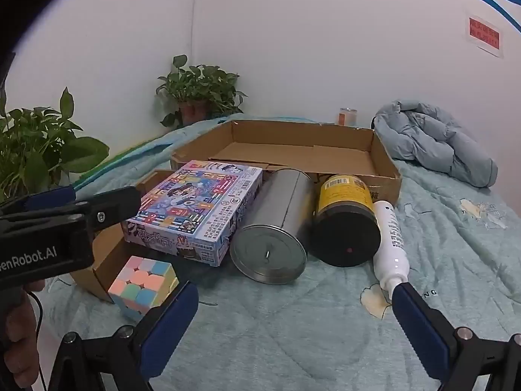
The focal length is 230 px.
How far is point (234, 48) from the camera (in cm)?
105.2
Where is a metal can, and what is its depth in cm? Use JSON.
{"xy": [272, 236], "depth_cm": 23.0}
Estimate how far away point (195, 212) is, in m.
0.233
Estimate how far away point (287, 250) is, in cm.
23.6
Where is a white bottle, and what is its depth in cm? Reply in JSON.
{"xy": [391, 266], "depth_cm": 24.3}
